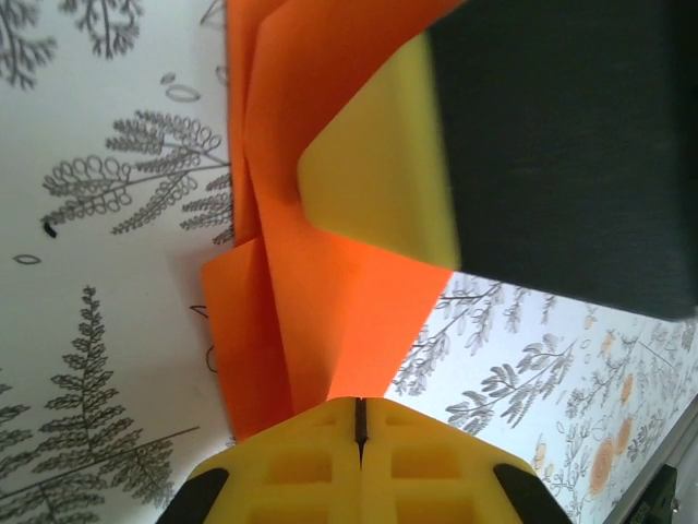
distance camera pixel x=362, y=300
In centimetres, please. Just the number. 11.7
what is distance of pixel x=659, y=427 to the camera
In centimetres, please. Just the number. 37.5
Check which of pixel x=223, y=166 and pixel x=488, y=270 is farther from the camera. pixel x=223, y=166
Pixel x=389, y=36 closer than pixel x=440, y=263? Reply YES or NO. NO
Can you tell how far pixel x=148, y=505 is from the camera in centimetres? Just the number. 8.6
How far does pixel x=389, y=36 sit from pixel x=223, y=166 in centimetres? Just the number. 5.9
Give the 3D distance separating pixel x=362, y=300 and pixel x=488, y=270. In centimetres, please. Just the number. 5.7
